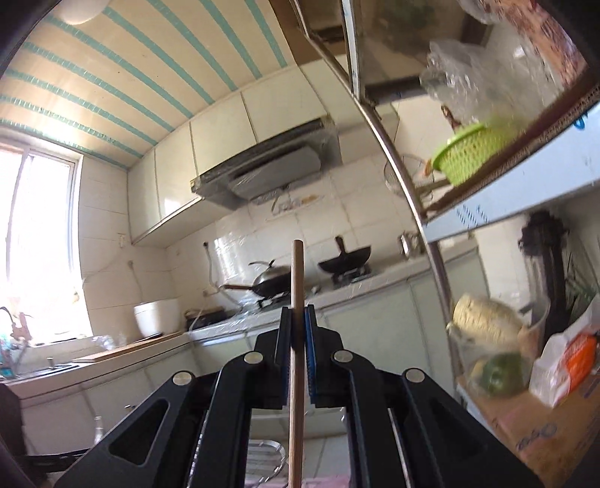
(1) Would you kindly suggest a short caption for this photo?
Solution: Low-angle view of a kitchen
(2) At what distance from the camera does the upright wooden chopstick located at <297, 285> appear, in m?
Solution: roughly 0.13 m
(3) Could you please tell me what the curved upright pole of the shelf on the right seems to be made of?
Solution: Shiny metal
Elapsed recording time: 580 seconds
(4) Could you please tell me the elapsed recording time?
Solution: The elapsed recording time is 580 seconds.
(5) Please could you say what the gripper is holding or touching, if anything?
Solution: A thin, upright wooden stick
